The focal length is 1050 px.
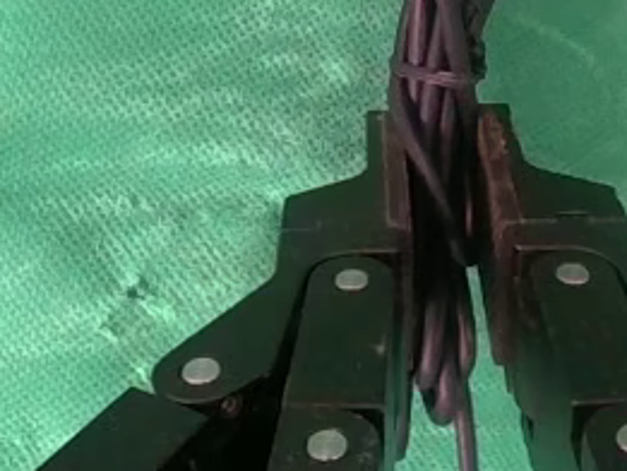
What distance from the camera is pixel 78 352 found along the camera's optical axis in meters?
0.174

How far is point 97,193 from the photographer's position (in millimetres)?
168

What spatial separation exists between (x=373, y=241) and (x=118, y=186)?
61 millimetres

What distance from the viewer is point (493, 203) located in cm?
12.9

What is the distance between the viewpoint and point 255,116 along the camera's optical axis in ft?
0.555

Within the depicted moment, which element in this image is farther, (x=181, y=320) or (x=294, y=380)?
(x=181, y=320)

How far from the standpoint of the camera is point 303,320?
4.24 inches

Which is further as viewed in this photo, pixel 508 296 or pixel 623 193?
pixel 623 193

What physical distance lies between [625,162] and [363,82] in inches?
1.93

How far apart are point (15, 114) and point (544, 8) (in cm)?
8.7

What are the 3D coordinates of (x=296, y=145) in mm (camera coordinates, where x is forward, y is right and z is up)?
(171, -3, 15)

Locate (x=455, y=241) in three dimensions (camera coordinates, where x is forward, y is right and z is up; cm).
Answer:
(14.5, 2.0, -0.1)

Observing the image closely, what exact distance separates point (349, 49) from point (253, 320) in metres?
0.071

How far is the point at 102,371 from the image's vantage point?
6.89 inches

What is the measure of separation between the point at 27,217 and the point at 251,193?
3.5 cm

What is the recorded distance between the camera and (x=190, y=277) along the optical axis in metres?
0.173

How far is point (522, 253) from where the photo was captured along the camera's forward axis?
0.118m

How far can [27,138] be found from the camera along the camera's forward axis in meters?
0.165

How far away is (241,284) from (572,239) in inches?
2.71

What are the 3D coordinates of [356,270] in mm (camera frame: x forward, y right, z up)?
(116, 5, -4)
